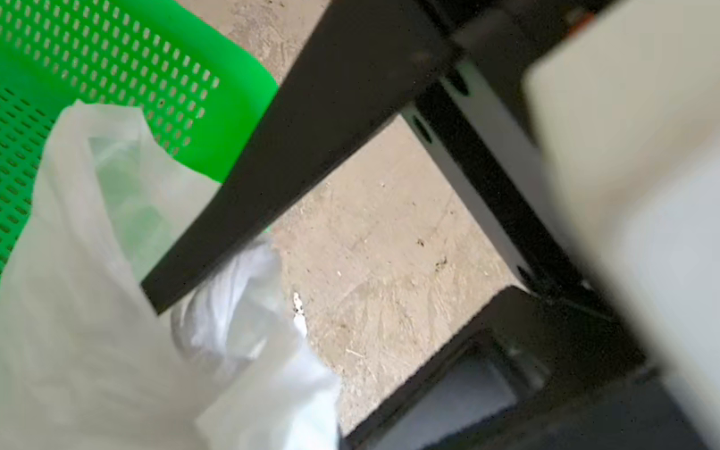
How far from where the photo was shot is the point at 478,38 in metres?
0.088

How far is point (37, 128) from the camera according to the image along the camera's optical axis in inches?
14.24

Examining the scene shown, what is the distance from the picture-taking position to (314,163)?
3.82 inches

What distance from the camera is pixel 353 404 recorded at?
389 millimetres

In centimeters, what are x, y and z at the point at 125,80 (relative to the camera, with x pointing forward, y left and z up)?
(36.4, 15.1, 8.7)

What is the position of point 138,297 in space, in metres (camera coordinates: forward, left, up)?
(0.108, 0.040, -0.011)

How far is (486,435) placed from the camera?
0.340ft

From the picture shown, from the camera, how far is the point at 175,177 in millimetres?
134

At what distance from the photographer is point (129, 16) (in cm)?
33.8

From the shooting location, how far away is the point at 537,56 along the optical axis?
8.8 cm

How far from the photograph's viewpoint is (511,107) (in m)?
0.088
